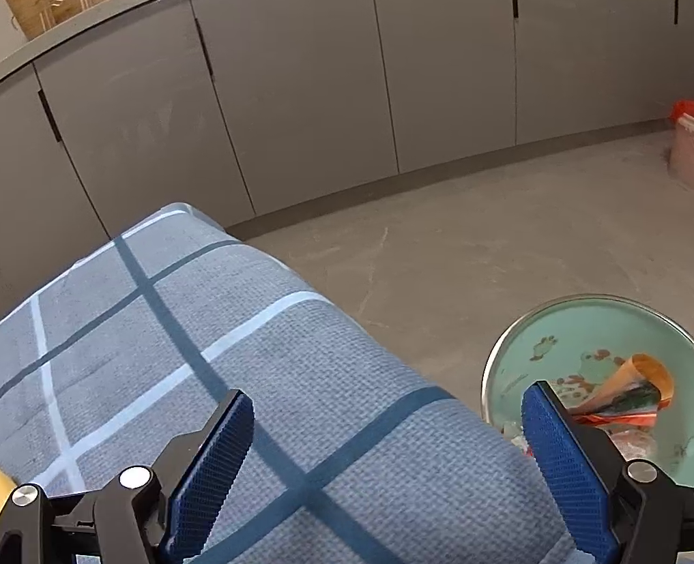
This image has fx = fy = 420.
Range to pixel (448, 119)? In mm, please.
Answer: ~1113mm
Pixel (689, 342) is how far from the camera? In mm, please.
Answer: ~273mm
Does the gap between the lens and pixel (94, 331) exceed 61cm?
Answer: no
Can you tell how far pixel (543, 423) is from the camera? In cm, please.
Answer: ~9.6cm
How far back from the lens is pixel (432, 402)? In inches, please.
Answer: ~7.5in
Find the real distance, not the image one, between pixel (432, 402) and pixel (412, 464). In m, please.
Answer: ~0.035m
